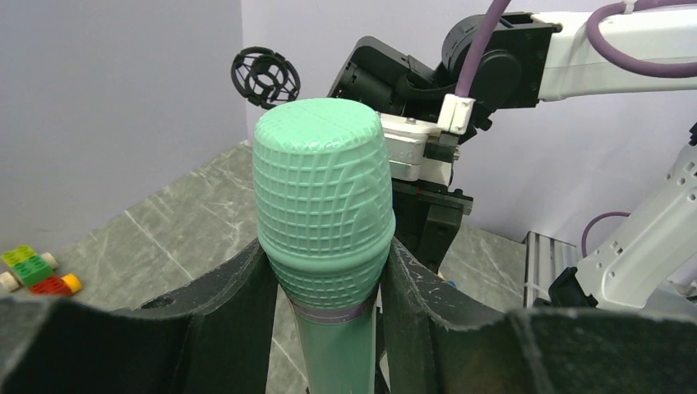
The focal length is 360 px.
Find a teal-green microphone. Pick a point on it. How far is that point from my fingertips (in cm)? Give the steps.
Where the fingertips would meet: pixel (333, 240), depth ≈ 14.9 cm
Teal-green microphone: pixel (323, 184), depth ≈ 9.1 cm
Ahead = object depth - fingertip depth = 9.1 - 14.9 = -5.8 cm
Right of the fingertips ≈ 0.0 cm
Down from the fingertips ≈ -2.1 cm
Total distance = √(ahead² + right² + down²) = √((-5.8)² + 0.0² + (-2.1)²) = 6.2 cm
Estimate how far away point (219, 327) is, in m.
0.07
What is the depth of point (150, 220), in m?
0.64
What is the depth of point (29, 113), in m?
0.47
